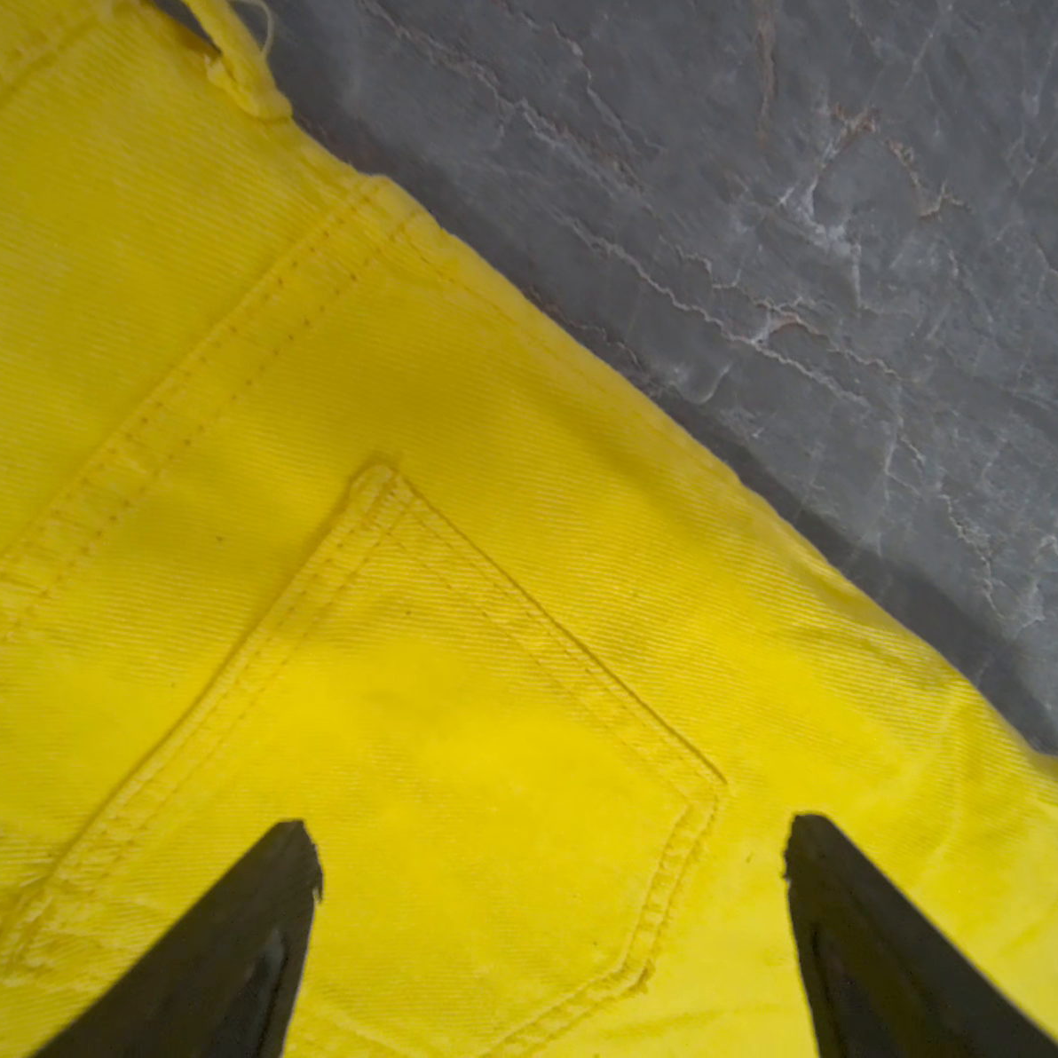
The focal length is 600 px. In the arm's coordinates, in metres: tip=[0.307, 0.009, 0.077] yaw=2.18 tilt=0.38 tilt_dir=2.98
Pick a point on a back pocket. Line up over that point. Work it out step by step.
Back pocket: at (414, 731)
Spot straight below the gripper: (478, 706)
Gap right in the picture: about -0.014 m
Gap up in the picture: about -0.006 m
Picture right, in the arm's axes = (cos(yaw), sin(yaw)) = (cos(2.18), sin(2.18)) = (-0.572, 0.820)
Picture up, in the arm's axes = (-sin(yaw), cos(yaw)) = (-0.820, -0.572)
Move = gap right * picture right + gap up * picture up = -0.014 * (-0.572, 0.820) + (-0.006) * (-0.820, -0.572) = (0.013, -0.008) m
Goal = tip + move = (0.307, 0.009) + (0.013, -0.008) = (0.320, 0.001) m
Length of the move = sqrt(0.013^2 + (-0.008)^2) = 0.015 m
Already lined up (within 0.02 m)? 0.015 < 0.02, so yes
